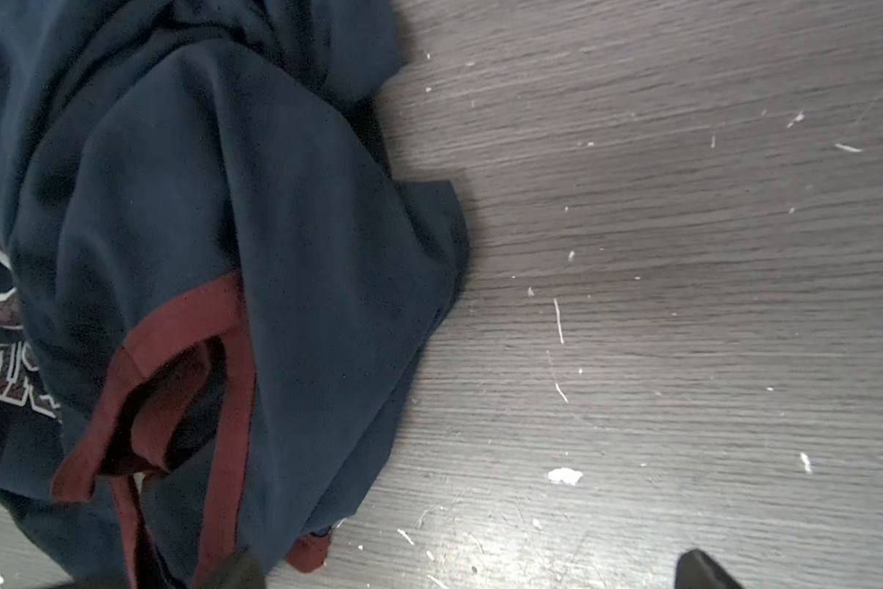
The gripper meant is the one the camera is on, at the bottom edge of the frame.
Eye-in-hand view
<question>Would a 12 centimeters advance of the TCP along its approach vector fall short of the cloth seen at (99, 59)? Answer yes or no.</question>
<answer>yes</answer>
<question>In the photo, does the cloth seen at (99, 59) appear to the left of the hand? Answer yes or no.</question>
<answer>yes</answer>
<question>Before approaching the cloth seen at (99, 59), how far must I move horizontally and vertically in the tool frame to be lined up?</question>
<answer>left 15.2 centimeters, up 7.6 centimeters</answer>
